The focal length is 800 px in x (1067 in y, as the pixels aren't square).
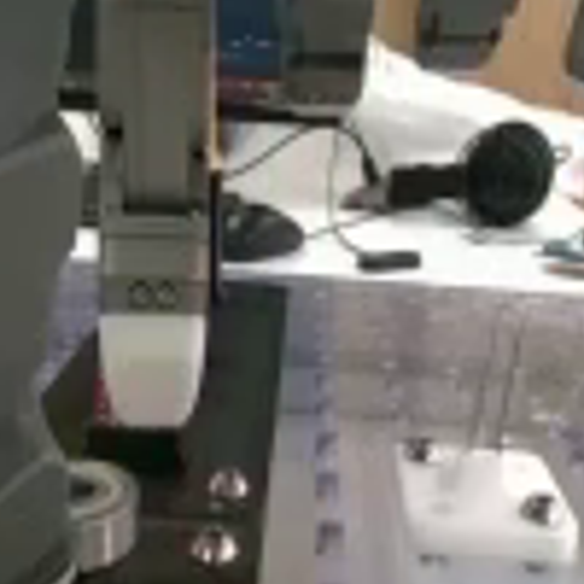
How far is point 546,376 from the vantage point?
0.974 ft

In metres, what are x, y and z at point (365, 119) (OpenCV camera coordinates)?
(0.095, -0.168, 1.058)

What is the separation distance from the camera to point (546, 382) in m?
0.29

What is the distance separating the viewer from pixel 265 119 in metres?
1.00

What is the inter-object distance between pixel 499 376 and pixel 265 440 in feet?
0.39

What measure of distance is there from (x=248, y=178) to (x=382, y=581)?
0.97 m

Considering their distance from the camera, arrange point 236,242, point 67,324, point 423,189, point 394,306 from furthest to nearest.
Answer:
point 423,189, point 236,242, point 394,306, point 67,324

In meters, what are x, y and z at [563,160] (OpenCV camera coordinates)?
(0.350, -0.126, 1.046)

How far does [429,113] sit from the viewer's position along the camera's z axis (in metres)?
1.06

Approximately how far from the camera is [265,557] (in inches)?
6.80

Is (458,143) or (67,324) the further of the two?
(458,143)

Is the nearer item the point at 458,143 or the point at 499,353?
the point at 499,353

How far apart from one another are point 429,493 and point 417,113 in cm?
90.0

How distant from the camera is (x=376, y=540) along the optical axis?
18.3 centimetres

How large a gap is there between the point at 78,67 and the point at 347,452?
34.83 inches

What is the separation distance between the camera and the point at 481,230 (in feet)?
3.09

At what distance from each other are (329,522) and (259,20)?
857mm

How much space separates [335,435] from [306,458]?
1.7cm

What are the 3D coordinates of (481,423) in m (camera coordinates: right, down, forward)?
(0.059, 0.031, 0.250)

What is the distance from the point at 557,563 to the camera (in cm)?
17.8

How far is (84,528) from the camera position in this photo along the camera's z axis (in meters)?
0.13

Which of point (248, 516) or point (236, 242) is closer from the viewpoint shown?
point (248, 516)

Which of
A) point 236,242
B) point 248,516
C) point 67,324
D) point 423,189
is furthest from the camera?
point 423,189
